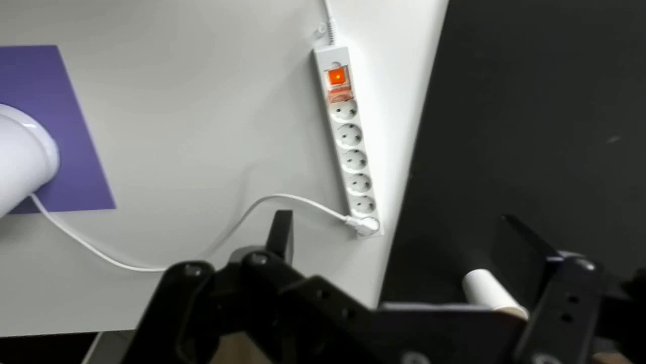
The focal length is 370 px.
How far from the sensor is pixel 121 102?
54.2 cm

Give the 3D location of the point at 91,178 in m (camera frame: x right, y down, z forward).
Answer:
(-0.376, -0.009, 0.598)

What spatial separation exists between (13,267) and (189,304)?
30.89 inches

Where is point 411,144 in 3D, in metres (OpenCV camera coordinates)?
(0.141, -0.065, 0.606)

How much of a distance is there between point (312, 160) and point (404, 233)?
23.1cm

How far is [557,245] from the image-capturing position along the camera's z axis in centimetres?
73.2

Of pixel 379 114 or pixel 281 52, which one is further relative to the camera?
pixel 379 114

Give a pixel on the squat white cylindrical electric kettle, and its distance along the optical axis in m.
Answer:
[20,162], 0.499 m

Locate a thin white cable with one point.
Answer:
[91, 247]

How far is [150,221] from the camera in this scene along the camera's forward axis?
2.121ft

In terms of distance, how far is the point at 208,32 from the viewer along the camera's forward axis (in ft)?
1.654

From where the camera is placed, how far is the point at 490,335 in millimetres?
87

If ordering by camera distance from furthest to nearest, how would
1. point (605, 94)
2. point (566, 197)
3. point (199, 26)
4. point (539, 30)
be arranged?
point (566, 197)
point (605, 94)
point (539, 30)
point (199, 26)

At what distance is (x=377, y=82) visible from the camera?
0.553 metres

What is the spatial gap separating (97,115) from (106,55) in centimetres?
9.2

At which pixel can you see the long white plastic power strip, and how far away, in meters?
(351, 146), 0.568 meters

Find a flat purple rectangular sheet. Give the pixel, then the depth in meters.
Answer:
[77,156], 0.578 meters

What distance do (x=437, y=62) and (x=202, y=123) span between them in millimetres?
364

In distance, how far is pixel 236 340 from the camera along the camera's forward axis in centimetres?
186.6

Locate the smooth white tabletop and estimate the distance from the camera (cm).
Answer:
(202, 126), 56.8 cm

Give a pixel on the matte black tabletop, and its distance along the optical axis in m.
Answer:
[530, 126], 0.603 m

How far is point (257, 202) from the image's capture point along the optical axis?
641 millimetres

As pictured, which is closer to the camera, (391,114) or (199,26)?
(199,26)
